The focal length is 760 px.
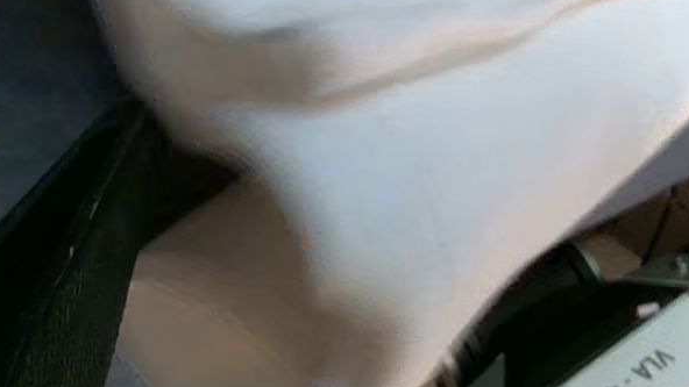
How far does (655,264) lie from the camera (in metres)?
0.562

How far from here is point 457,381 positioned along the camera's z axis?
51.2cm

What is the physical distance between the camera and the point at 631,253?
0.612 meters

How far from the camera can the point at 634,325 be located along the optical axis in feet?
1.711

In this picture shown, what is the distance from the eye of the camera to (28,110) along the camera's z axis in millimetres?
115

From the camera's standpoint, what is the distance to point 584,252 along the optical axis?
1.945 feet

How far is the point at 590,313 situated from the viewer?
53.4 cm

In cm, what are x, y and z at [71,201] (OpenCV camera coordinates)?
(-3.2, 0.1, 9.1)

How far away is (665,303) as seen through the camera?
0.535m

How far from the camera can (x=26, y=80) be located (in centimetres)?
11.2
